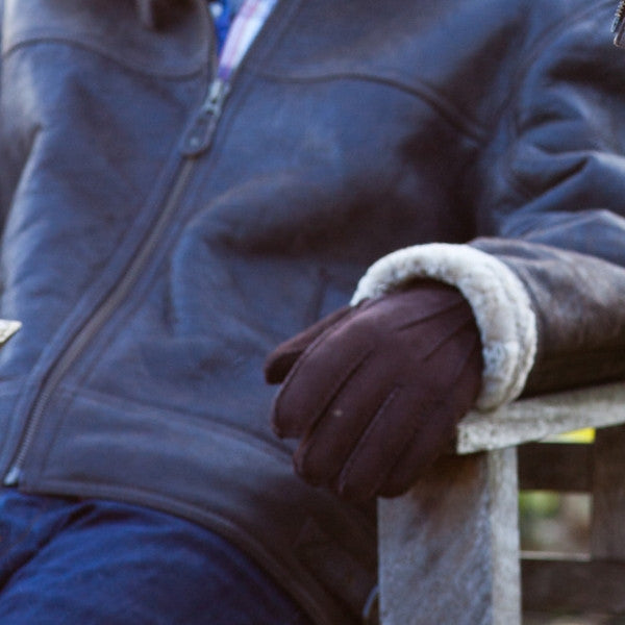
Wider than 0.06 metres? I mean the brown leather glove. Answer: Yes.
